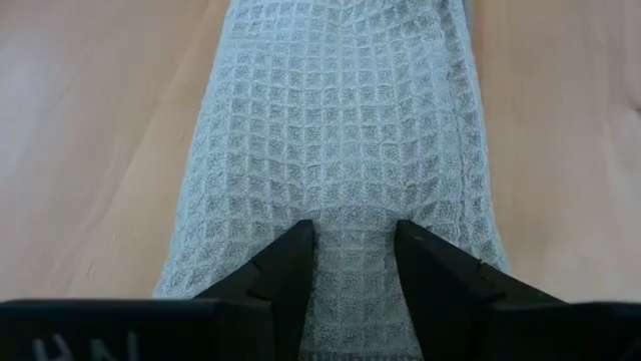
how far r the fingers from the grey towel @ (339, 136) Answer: ~3.7 cm
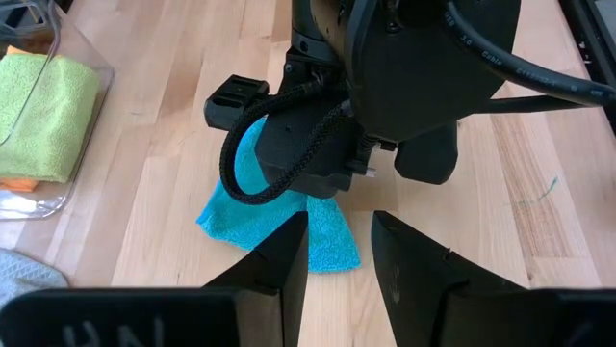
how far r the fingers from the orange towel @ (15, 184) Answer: ~44.4 cm
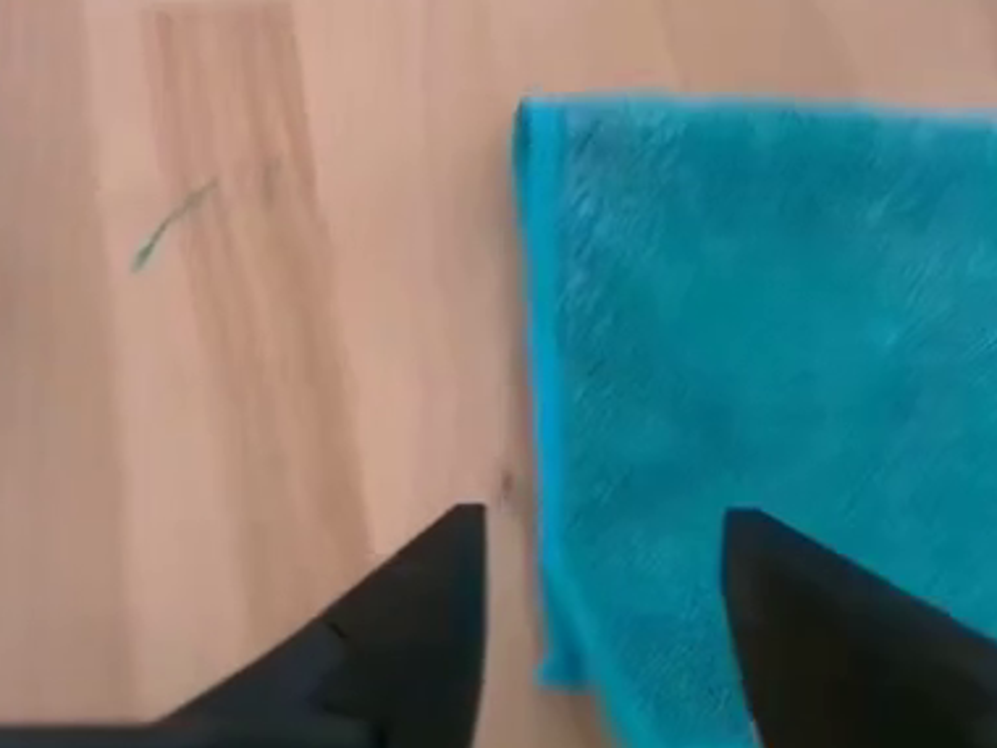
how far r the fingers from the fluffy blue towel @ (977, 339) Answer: ~13.3 cm
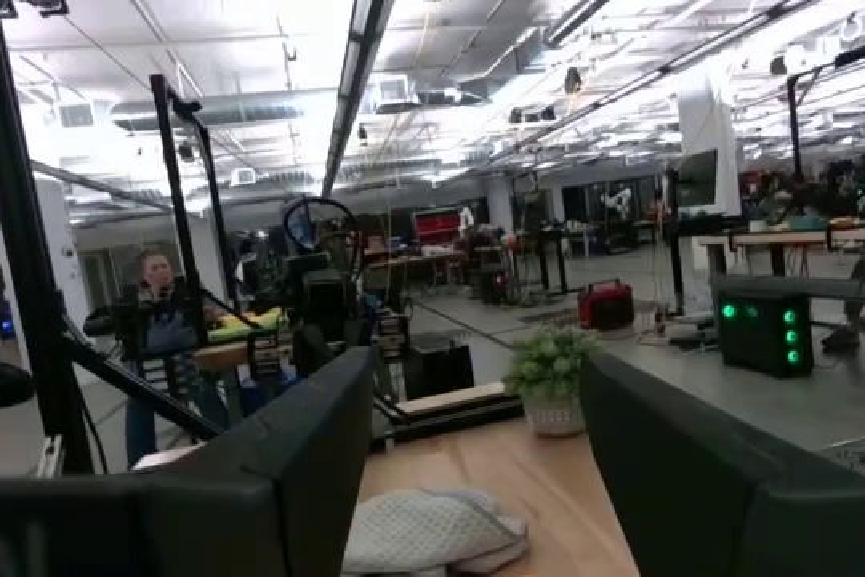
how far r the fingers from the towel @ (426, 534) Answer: ~37.9 cm
